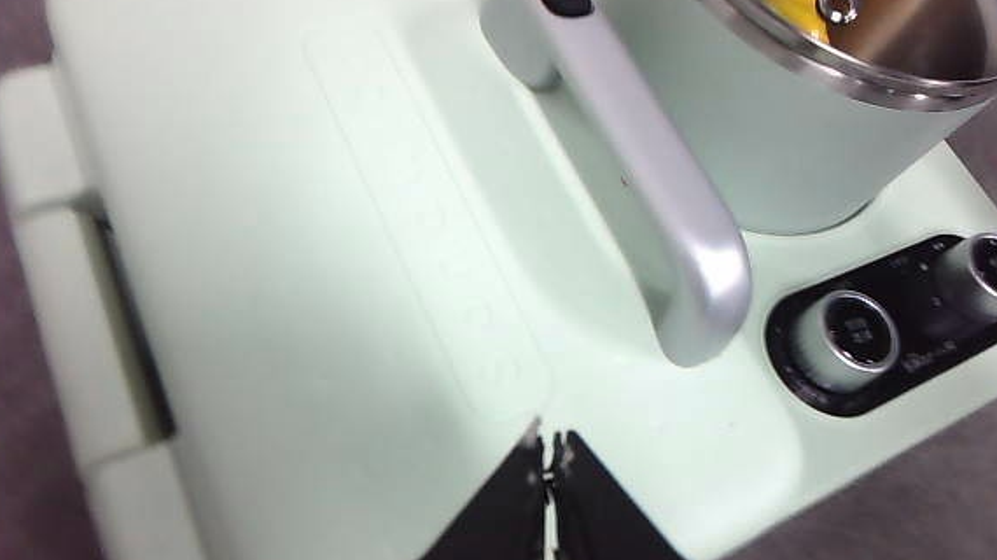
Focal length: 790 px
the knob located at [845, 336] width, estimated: 3.8 cm
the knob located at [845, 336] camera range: 28.4 cm
